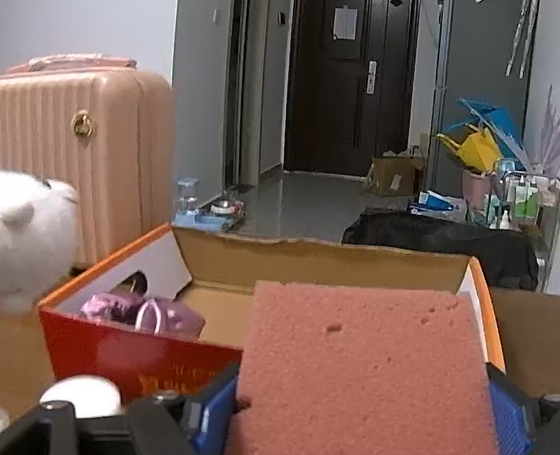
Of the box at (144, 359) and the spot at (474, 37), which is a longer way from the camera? spot at (474, 37)
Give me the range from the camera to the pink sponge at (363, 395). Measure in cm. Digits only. 11.6
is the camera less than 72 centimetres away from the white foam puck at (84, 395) Yes.
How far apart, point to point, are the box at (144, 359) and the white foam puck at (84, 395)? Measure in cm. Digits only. 4.9
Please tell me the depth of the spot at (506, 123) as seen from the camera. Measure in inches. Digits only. 92.9
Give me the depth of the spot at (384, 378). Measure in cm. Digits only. 11.9
